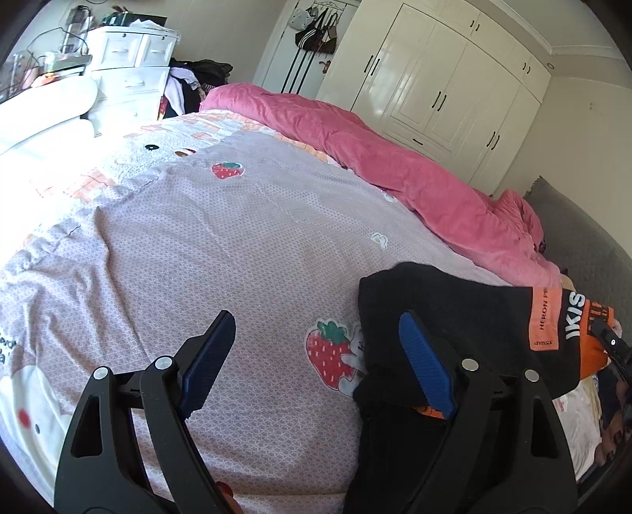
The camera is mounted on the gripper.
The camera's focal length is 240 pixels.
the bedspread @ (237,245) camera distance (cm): 25.8
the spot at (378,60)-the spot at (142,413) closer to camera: spot at (142,413)
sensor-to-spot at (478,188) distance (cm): 241.8
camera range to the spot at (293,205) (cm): 36.1
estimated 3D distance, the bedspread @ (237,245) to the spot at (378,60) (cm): 263.6
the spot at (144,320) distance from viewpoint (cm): 15.4
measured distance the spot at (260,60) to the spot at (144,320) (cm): 352.9
